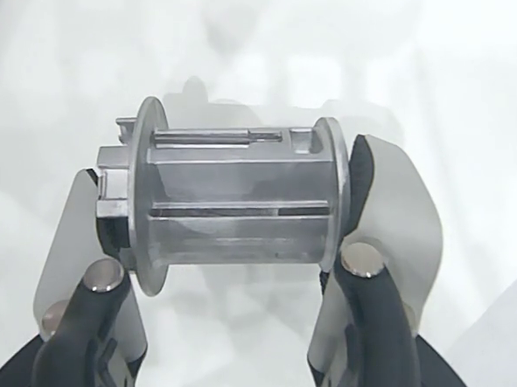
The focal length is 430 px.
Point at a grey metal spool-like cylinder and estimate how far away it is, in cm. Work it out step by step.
Location: (259, 196)
Opposite edges: (99, 195), (348, 199)
Size in pixels = √((348 − 99)² + (199 − 195)²) = 249 px
Real size ≈ 6.1 cm
Depth = focal length × real size ÷ size in pixels = 430 × 6.1 ÷ 249 = 10.5 cm
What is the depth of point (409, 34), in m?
0.13
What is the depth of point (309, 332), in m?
0.16
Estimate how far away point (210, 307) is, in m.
0.17
